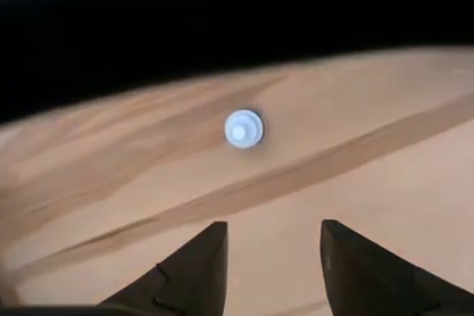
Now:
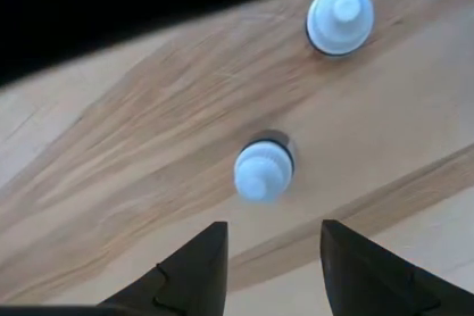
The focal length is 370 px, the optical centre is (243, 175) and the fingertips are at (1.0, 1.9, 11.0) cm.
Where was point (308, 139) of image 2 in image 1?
[276, 111]
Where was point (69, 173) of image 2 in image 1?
[97, 115]
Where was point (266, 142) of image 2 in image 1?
[247, 110]
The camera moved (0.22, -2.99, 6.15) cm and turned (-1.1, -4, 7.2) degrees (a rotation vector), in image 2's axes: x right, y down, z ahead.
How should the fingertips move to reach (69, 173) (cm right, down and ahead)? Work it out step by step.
Match in image 1: (97, 115)
Lens distortion: small
Corrected for the turn = (97, 115) rotated by (1.1, 4, -7.2) degrees = (119, 126)
Disparity in x = 119 − 69 = 50 px
Pixels from centre = 119 − 243 = -124 px
Depth = (focal length × move right − pixels from centre × move ahead) / disparity = (370 × 0.22 − (-124) × 6.15) / 50 = (81.4 − (-762.6)) / 50 = 844 / 50 = 16.9 cm
Right of the camera = (x − centre x) × depth / focal length = (69 − 243) × 16.9 / 370 = -7.9 cm
Down from the camera = (y − centre y) × depth / focal length = (173 − 175) × 16.9 / 370 = -0.1 cm
From the fingertips = (right, down, depth) − fingertips = (-7.9, -0.1, 16.9) − (1.0, 1.9, 11.0) = (-8.9, -2.0, 5.9) cm
Would closing now pinch that exact spot? no
